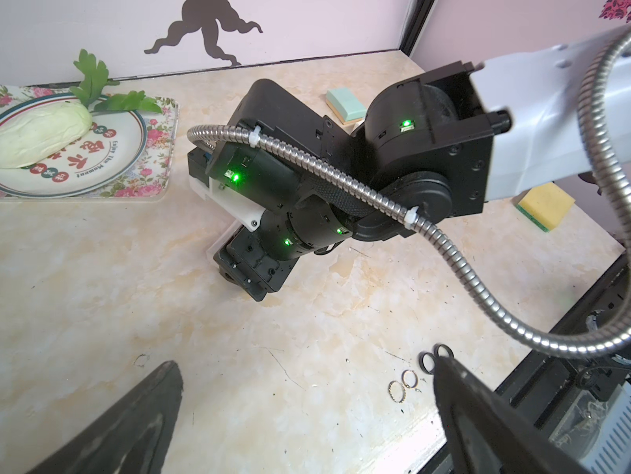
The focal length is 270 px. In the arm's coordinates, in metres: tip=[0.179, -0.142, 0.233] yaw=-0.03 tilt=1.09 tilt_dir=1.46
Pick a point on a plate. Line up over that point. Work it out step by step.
Plate: pixel (105, 152)
Where the gripper would land: (270, 407)
Gap right in the image ≈ -0.268 m
Gap up in the image ≈ 0.297 m
Image right, in the arm's axes = (cos(yaw), sin(yaw)) = (cos(-0.03), sin(-0.03)) = (1.000, -0.030)
Image up, in the arm's axes = (-sin(yaw), cos(yaw)) = (0.030, 1.000)
Move = gap right · image right + gap up · image up = -0.268 · (1.000, -0.030) + 0.297 · (0.030, 1.000) = (-0.259, 0.305) m
New position = tip + move = (0.179, -0.142) + (-0.259, 0.305) = (-0.080, 0.163) m
Length of the move = √((-0.259)² + 0.305²) = 0.400 m
Lined up already (within 0.02 m)? 0.400 ≥ 0.02, so no
